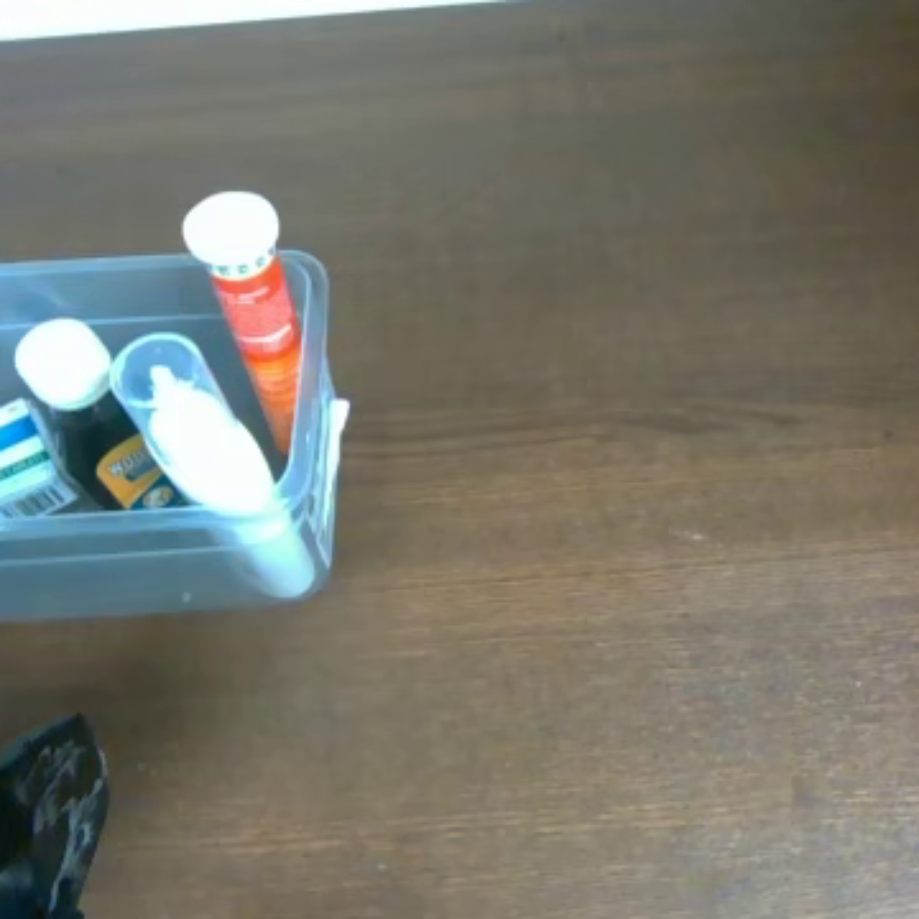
The distance from the camera to the white cap near column 59, row 348 is 12.4 inches.
Side to side, the width of the white cap near column 59, row 348 is about 1.4 inches.
